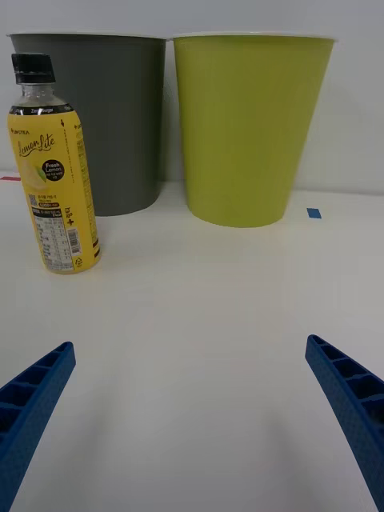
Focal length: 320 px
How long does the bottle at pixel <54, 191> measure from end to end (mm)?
Approximately 206 millimeters.

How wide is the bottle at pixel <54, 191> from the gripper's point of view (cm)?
Approximately 6.3 centimeters.

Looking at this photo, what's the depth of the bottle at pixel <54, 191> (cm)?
Approximately 29.3 centimeters.

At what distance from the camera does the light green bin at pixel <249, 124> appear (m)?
Approximately 0.371 meters.

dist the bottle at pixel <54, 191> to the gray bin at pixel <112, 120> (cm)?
Approximately 15.7 centimeters.

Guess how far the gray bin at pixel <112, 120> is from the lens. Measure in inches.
Approximately 15.7 inches.

